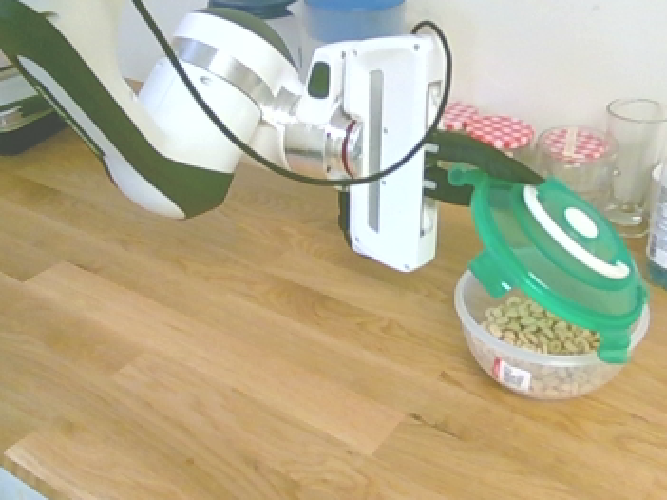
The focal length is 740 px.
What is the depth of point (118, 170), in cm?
56.4
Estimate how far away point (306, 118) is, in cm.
63.3
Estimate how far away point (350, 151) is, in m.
0.63
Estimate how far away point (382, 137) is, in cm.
62.2
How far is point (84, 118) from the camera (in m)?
0.50
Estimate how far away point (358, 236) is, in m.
0.67
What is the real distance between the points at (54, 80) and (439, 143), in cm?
28.3
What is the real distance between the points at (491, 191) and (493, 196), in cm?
0.5
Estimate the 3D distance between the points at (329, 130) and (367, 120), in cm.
3.3
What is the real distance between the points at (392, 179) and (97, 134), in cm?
23.3
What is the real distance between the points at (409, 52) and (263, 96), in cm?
13.2
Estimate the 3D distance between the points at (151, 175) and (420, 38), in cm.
23.3
